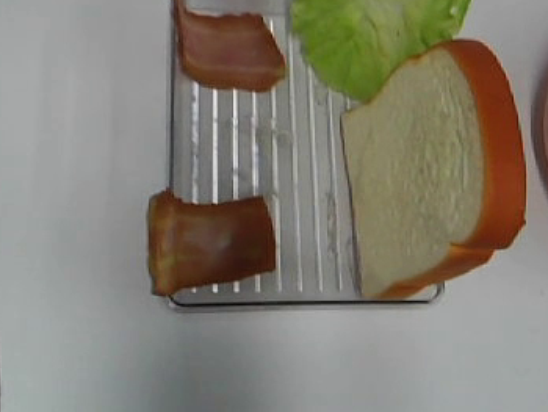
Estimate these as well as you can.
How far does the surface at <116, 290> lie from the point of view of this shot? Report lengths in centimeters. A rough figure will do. Roughly 39 cm from the viewpoint.
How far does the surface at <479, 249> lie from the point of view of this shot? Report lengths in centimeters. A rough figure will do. Roughly 31 cm from the viewpoint.
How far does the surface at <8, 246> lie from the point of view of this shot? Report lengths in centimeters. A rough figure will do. Roughly 39 cm from the viewpoint.
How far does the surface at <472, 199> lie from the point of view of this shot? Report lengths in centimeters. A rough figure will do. Roughly 30 cm from the viewpoint.
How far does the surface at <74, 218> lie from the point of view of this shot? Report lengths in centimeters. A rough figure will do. Roughly 40 cm from the viewpoint.
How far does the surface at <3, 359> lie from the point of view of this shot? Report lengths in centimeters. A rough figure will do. Roughly 37 cm from the viewpoint.
